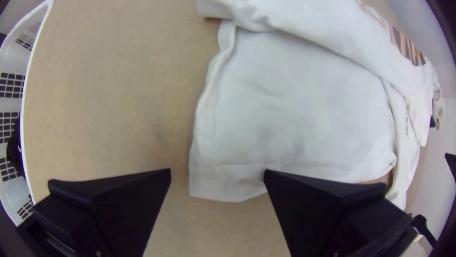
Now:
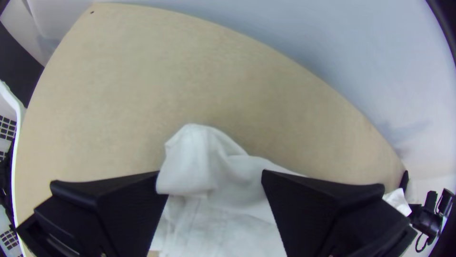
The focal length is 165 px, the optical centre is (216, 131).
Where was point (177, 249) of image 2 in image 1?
out of view
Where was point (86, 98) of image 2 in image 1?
out of view
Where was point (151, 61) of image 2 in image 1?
out of view
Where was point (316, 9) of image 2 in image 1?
out of view
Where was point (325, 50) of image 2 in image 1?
out of view
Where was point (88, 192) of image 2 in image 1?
on the gripper
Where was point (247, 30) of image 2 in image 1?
out of view
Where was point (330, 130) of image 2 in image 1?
out of view
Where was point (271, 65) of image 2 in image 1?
out of view
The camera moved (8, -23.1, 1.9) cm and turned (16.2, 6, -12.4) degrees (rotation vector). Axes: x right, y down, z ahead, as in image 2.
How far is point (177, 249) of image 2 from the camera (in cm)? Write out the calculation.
In image 1: out of view, so can't triangulate
Depth ~ 13.0 cm
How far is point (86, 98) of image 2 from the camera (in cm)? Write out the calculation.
In image 1: out of view, so can't triangulate
Depth ~ 14.4 cm
